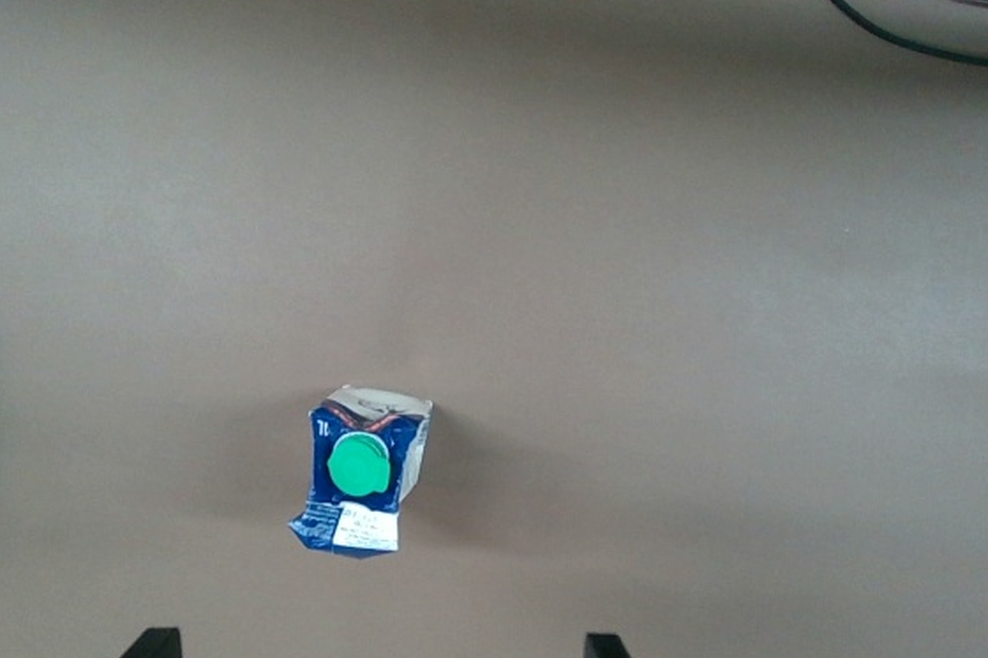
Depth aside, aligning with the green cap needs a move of 2.9 cm left and 0.5 cm up.
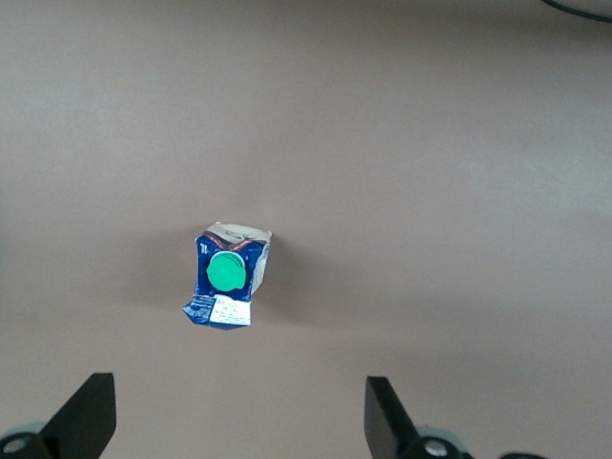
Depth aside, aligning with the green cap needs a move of 2.6 cm left and 0.6 cm up.
